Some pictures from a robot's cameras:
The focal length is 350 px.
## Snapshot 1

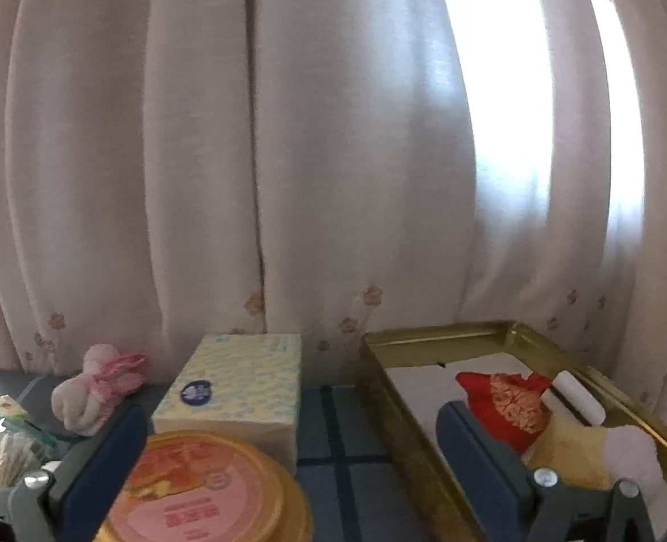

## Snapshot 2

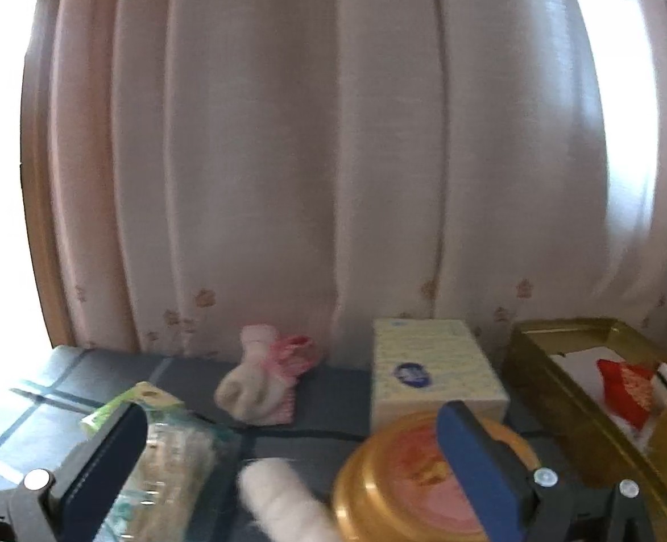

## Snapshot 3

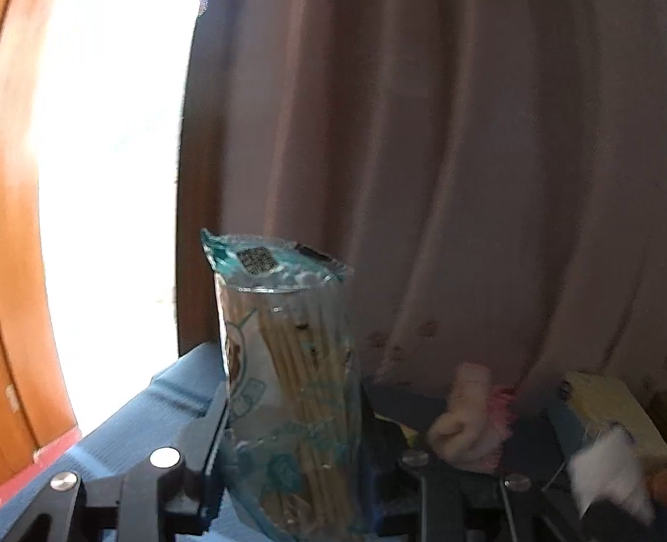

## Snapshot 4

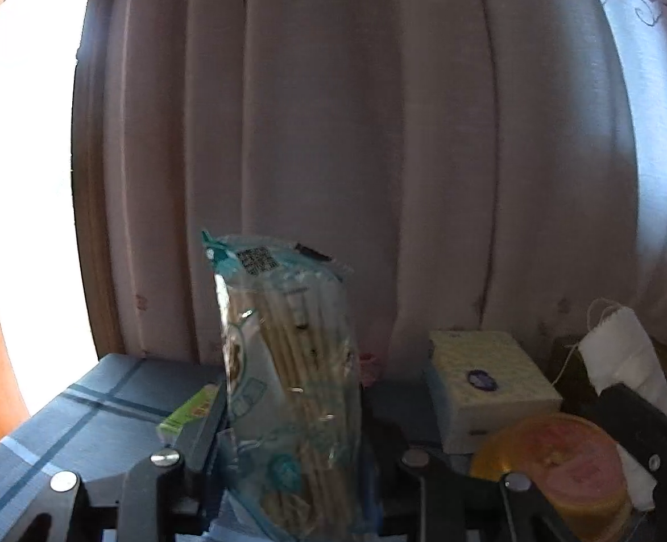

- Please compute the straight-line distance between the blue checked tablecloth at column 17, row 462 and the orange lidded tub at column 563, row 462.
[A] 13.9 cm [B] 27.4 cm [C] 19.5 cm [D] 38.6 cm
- D
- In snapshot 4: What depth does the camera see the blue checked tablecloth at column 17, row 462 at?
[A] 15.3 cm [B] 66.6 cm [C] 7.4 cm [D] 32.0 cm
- A
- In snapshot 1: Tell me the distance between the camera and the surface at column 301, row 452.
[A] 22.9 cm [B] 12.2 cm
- A
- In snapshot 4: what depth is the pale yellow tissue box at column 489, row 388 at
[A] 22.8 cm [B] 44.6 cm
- A
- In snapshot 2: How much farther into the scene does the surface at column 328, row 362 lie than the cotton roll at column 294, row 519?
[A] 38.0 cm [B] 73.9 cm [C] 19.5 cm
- C
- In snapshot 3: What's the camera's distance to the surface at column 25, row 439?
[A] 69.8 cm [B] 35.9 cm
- A
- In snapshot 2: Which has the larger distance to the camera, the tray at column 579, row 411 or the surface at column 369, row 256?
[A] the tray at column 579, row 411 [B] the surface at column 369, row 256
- B
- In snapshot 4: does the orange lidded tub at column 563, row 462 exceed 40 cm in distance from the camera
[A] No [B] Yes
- A
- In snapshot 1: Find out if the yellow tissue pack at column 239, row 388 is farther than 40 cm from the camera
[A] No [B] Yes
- A
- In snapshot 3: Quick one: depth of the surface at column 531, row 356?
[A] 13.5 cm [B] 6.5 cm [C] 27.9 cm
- C
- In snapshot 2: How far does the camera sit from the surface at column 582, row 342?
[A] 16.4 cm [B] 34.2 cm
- B
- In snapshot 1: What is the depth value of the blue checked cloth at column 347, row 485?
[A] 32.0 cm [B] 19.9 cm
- B
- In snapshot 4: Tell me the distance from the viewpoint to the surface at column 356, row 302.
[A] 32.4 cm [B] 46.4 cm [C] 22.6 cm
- A
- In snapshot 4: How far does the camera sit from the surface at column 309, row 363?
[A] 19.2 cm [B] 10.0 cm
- B
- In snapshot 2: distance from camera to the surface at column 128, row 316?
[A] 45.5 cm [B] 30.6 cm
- B
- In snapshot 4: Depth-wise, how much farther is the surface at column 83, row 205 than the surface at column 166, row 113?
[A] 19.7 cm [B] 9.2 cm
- B
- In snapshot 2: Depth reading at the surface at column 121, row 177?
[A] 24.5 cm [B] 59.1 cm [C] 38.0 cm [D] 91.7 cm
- A
